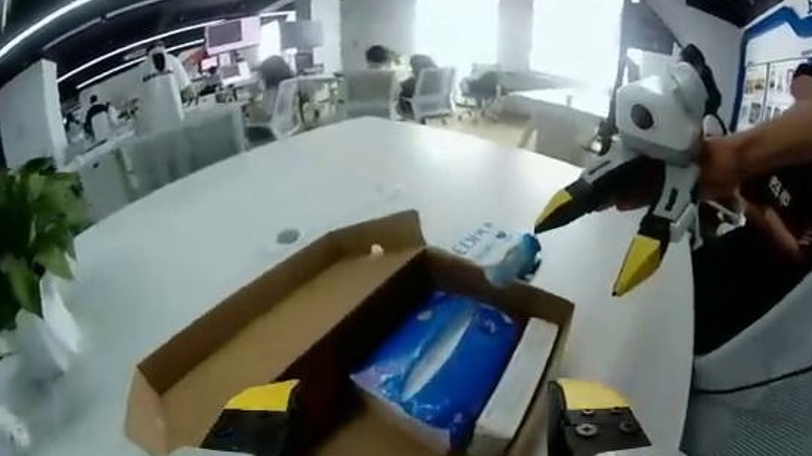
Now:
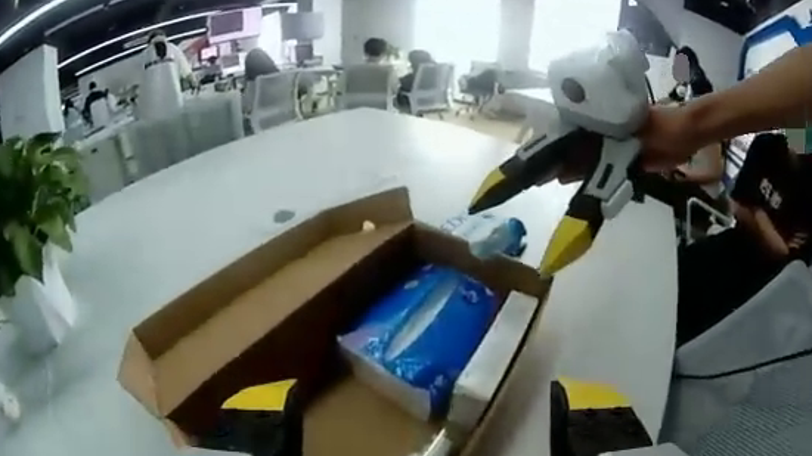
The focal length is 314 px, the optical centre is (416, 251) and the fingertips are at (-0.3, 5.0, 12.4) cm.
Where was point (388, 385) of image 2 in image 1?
[404, 422]
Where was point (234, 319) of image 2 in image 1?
[239, 353]
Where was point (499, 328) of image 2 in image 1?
[520, 360]
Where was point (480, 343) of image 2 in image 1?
[501, 377]
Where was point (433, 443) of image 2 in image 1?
out of view
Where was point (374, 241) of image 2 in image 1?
[385, 270]
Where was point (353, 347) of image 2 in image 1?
[367, 386]
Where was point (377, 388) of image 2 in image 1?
[392, 424]
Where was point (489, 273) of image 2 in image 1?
[506, 301]
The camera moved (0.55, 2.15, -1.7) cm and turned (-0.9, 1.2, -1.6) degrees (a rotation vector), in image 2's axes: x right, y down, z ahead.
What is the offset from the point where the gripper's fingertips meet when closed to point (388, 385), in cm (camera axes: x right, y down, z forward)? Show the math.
Same point in image 1: (404, 422)
Lens distortion: too large to triangulate
Estimated depth ~ 23.6 cm
Right of the camera ~ -2.3 cm
Down from the camera ~ 10.8 cm
Offset = (right, down, depth) - fingertips = (-2.3, 10.8, 23.6) - (-0.3, 5.0, 12.4) = (-2.0, 5.8, 11.2) cm
Would closing now pinch that exact spot? no
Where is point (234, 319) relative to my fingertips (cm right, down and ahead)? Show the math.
Same point in image 1: (239, 353)
Lens distortion: too large to triangulate
Estimated depth ~ 27.2 cm
Right of the camera ~ -18.4 cm
Down from the camera ~ 6.8 cm
Offset = (right, down, depth) - fingertips = (-18.4, 6.8, 27.2) - (-0.3, 5.0, 12.4) = (-18.1, 1.8, 14.8) cm
Would closing now pinch that exact spot? no
